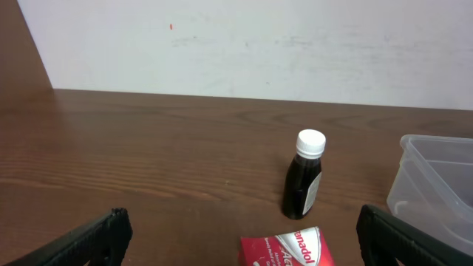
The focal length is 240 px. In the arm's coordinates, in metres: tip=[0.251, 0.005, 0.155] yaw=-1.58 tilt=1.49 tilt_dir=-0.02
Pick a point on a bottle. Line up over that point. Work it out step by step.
Bottle: pixel (304, 172)
Spot straight below the gripper: below the image
Offset right in the image ≈ 0.080 m
Offset up in the image ≈ 0.143 m
Image right, in the arm's axes = (cos(yaw), sin(yaw)) = (cos(-1.58), sin(-1.58)) = (-0.009, -1.000)
Image up, in the arm's axes = (-sin(yaw), cos(yaw)) = (1.000, -0.009)
Move = offset right · image right + offset up · image up = 0.080 · (-0.009, -1.000) + 0.143 · (1.000, -0.009) = (0.142, -0.081) m
New position = tip + move = (0.251, 0.005) + (0.142, -0.081) = (0.393, -0.076) m
Distance to move = √(0.142² + (-0.081)²) = 0.163 m
Lined up to begin with (within 0.02 m)? 0.163 ≥ 0.02, so no
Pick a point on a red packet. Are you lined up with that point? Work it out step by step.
Red packet: pixel (296, 248)
Spot straight below the gripper: below the image
Offset right in the image ≈ 0.063 m
Offset up in the image ≈ 0.076 m
Image right, in the arm's axes = (cos(yaw), sin(yaw)) = (cos(-1.58), sin(-1.58)) = (-0.009, -1.000)
Image up, in the arm's axes = (-sin(yaw), cos(yaw)) = (1.000, -0.009)
Move = offset right · image right + offset up · image up = 0.063 · (-0.009, -1.000) + 0.076 · (1.000, -0.009) = (0.075, -0.064) m
New position = tip + move = (0.251, 0.005) + (0.075, -0.064) = (0.326, -0.059) m
Distance to move = √(0.075² + (-0.064)²) = 0.099 m
Lined up (within 0.02 m)? 0.099 ≥ 0.02, so no
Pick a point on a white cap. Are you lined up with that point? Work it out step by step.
White cap: pixel (311, 139)
Spot straight below the gripper: below the image
Offset right in the image ≈ 0.082 m
Offset up in the image ≈ 0.153 m
Image right, in the arm's axes = (cos(yaw), sin(yaw)) = (cos(-1.58), sin(-1.58)) = (-0.009, -1.000)
Image up, in the arm's axes = (-sin(yaw), cos(yaw)) = (1.000, -0.009)
Move = offset right · image right + offset up · image up = 0.082 · (-0.009, -1.000) + 0.153 · (1.000, -0.009) = (0.152, -0.083) m
New position = tip + move = (0.251, 0.005) + (0.152, -0.083) = (0.403, -0.078) m
Distance to move = √(0.152² + (-0.083)²) = 0.173 m
Lined up (within 0.02 m)? 0.173 ≥ 0.02, so no
